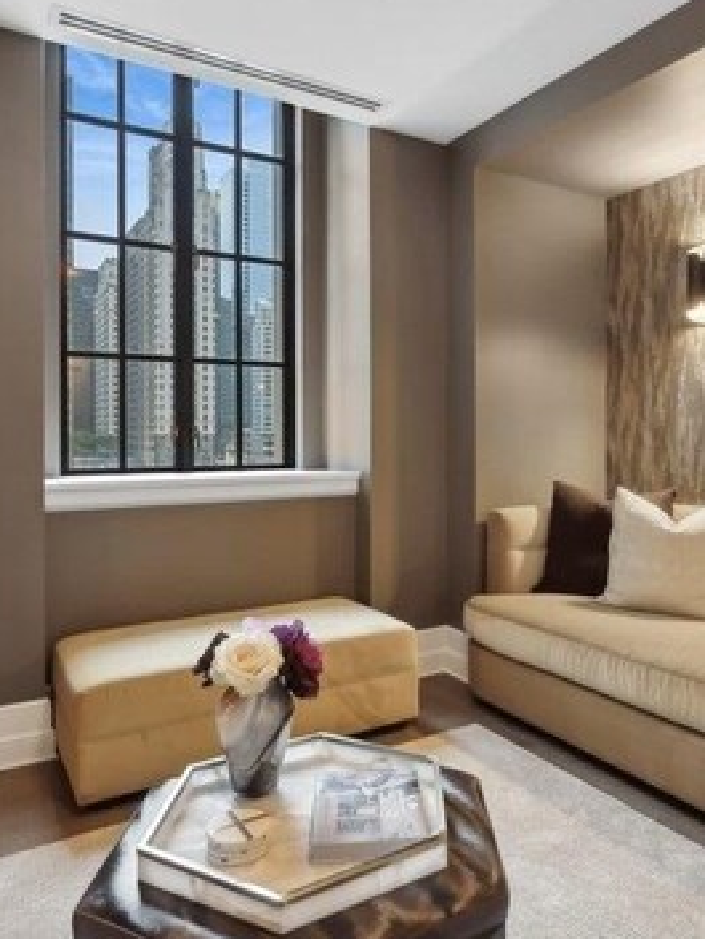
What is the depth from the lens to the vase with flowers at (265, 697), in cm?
155.8
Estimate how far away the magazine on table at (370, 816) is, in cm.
145.6
